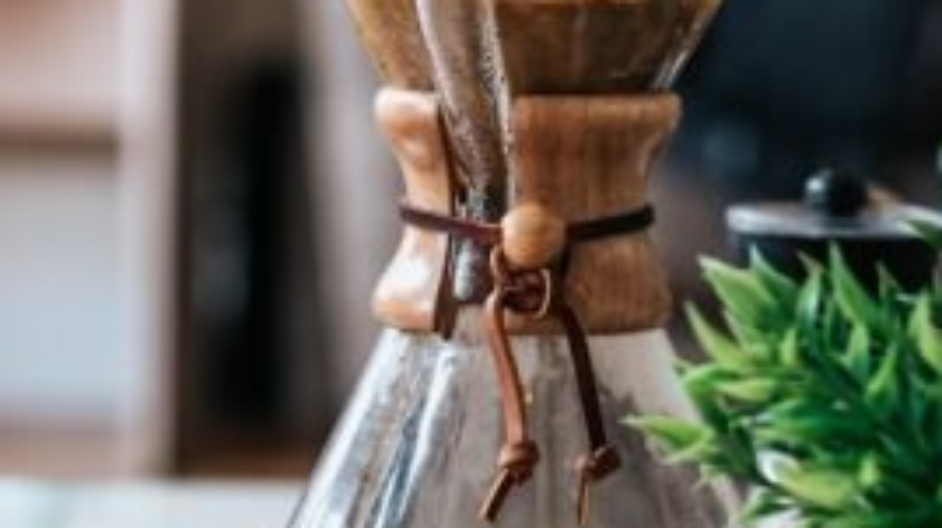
Operator: Quick one: depth of the dark canister @ (835, 229)?
Robot: about 1250 millimeters
Operator: What is the depth value of the leather tie cord @ (506, 365)?
Robot: about 1175 millimeters
Operator: How long would a straight line from the glass carafe @ (520, 340) to the dark canister @ (835, 229) be?
Robot: about 111 millimeters
Operator: Please report the distance between the lens and the glass carafe @ (520, 340).
Robot: about 1194 millimeters
